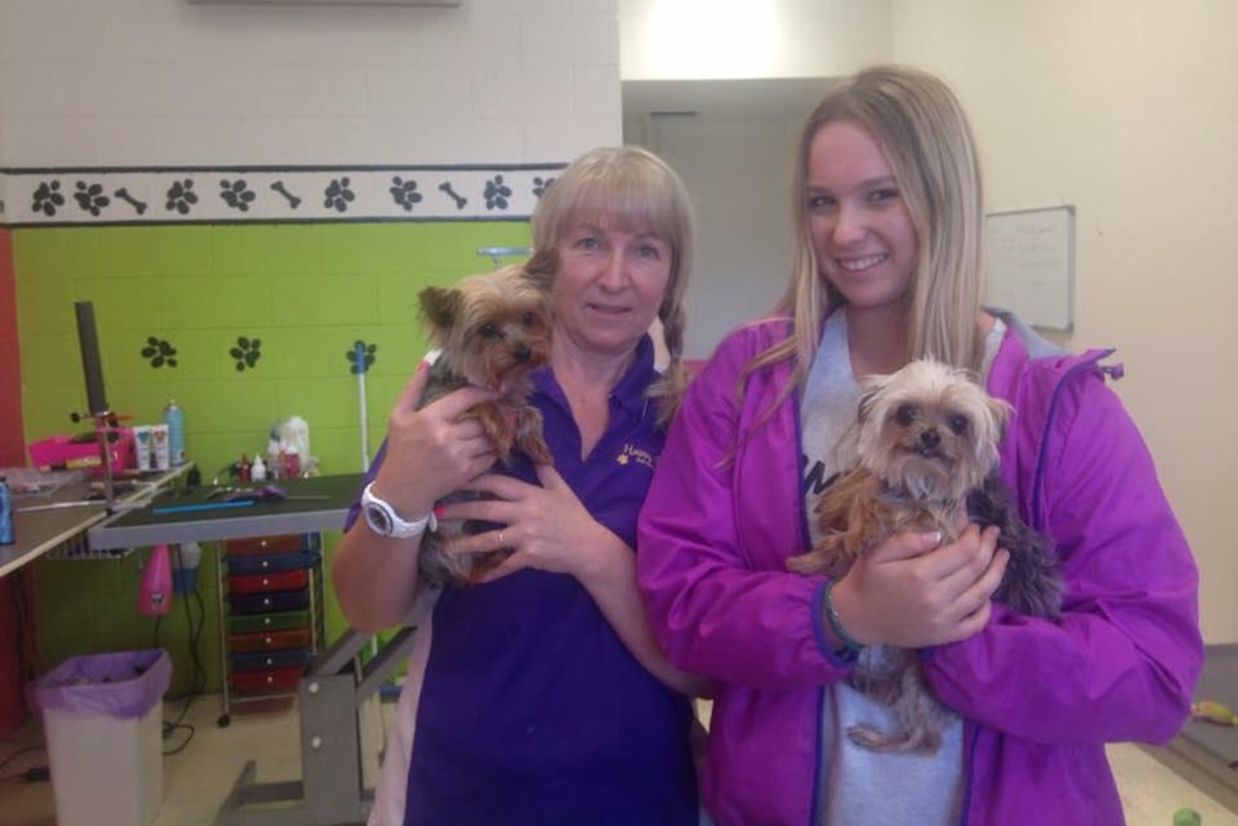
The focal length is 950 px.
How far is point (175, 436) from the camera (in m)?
3.869
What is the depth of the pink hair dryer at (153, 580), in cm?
327.5
